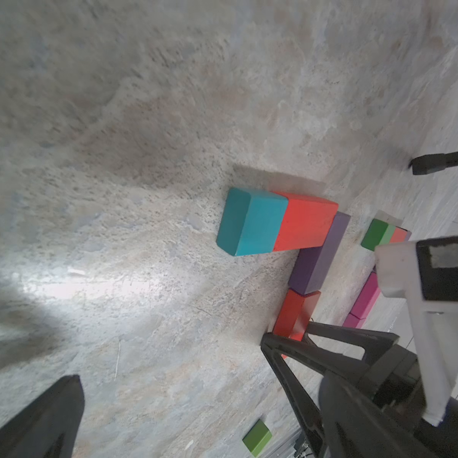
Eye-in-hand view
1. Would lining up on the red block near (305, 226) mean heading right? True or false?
true
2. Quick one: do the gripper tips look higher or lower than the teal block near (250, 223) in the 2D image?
lower
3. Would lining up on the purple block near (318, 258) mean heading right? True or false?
true
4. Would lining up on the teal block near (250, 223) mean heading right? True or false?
true
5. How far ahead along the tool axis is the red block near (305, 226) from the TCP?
~7.8 centimeters
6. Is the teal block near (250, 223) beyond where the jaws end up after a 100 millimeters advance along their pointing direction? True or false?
false
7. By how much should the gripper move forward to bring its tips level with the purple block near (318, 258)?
~9.4 centimeters
